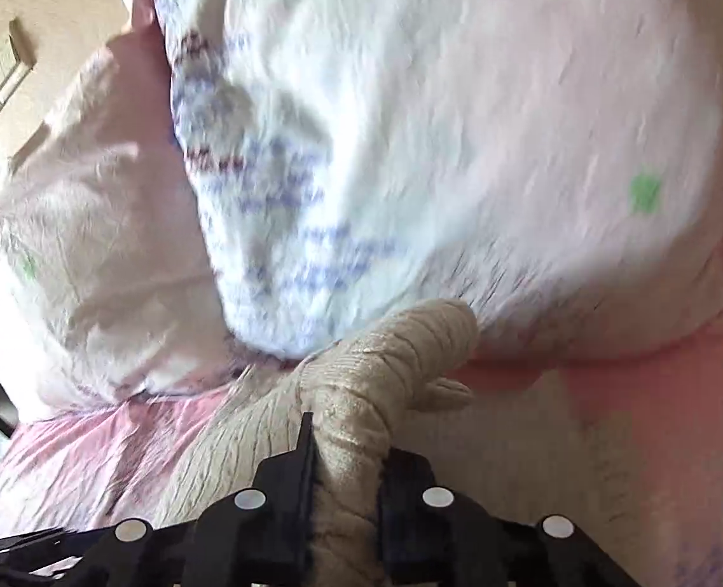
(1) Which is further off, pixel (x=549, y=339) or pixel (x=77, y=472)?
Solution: pixel (x=77, y=472)
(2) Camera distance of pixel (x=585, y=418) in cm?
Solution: 19.6cm
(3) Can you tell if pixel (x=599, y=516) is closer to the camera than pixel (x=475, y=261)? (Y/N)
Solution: Y
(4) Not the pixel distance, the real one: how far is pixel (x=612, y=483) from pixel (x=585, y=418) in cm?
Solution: 4.6cm
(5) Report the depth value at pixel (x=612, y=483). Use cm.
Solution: 15.8cm
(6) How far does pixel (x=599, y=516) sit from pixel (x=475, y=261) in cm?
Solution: 15.2cm
